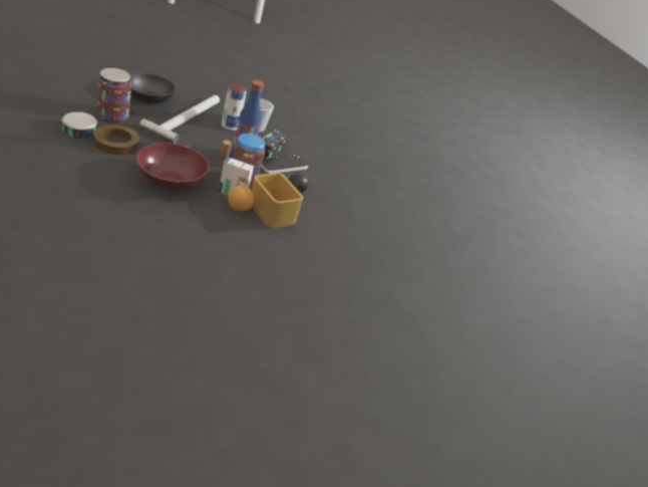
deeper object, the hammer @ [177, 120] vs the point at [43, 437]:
The hammer @ [177, 120]
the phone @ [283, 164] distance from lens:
165 cm
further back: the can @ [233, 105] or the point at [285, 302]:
The can @ [233, 105]
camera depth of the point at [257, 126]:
155 cm
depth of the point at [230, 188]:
145 cm
